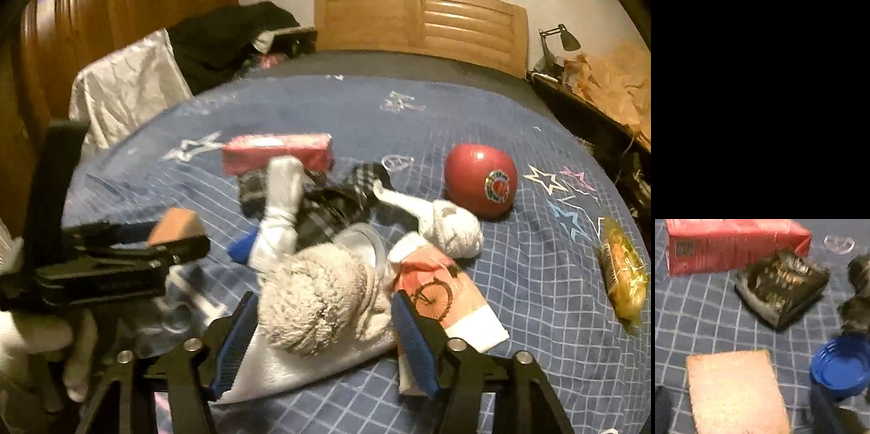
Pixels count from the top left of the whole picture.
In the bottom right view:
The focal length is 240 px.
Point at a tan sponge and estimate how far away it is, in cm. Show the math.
Location: (736, 400)
Edge pixels: (691, 411), (779, 388)
Size in pixels = sqrt((779 - 691)^2 + (411 - 388)^2) = 91 px
Real size: about 3.8 cm
Distance = focal length * real size / size in pixels = 240 * 3.8 / 91 = 10.0 cm
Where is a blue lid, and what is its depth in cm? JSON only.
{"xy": [842, 365], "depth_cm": 13.2}
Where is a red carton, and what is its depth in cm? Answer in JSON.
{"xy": [735, 244], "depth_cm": 17.6}
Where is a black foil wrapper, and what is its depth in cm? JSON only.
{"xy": [783, 289], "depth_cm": 15.7}
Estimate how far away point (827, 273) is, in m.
0.17
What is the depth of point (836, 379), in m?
0.13
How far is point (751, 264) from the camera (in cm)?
16.8
